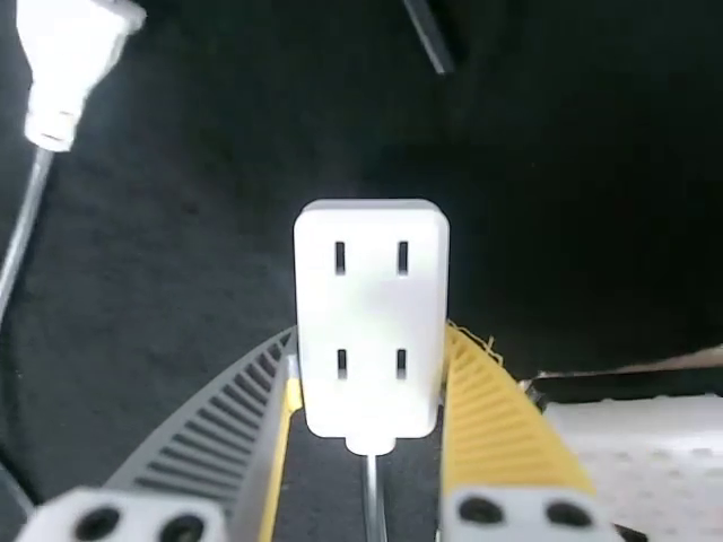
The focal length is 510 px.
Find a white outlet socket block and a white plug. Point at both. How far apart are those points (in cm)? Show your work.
White outlet socket block: pixel (373, 256), depth ≈ 10.3 cm
White plug: pixel (73, 38), depth ≈ 11.3 cm
Gap across the image ≈ 8.1 cm
Depth gap = 11.3 − 10.3 = 1.0 cm
Straight-line distance = √(gap across the image² + depth gap²) = √(8.1² + 1.0²) = 8.2 cm
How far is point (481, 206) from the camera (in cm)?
13.3
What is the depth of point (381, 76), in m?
0.12
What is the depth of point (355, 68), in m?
0.12
